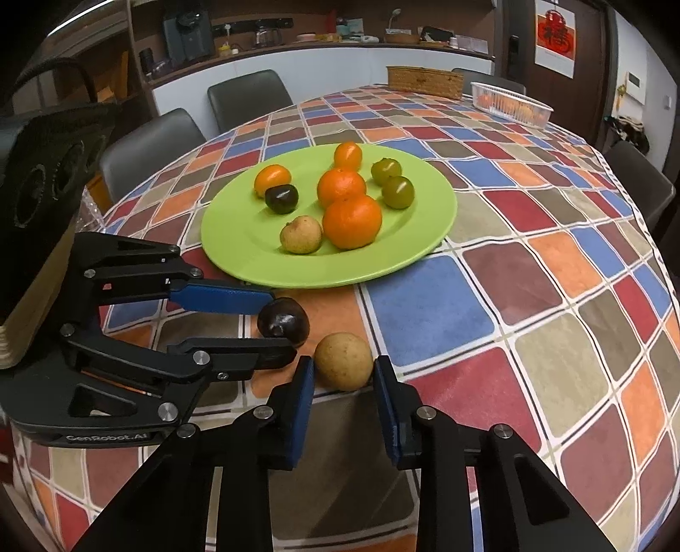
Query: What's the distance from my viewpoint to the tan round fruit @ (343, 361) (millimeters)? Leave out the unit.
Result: 111
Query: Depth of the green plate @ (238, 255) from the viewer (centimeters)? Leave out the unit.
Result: 17.0
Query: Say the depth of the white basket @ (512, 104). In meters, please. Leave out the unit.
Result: 0.458
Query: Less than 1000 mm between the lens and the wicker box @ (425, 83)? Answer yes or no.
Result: Yes.
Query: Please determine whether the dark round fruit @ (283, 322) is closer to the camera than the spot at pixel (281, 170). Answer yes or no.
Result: Yes.
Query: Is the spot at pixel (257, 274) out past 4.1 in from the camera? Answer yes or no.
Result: Yes.
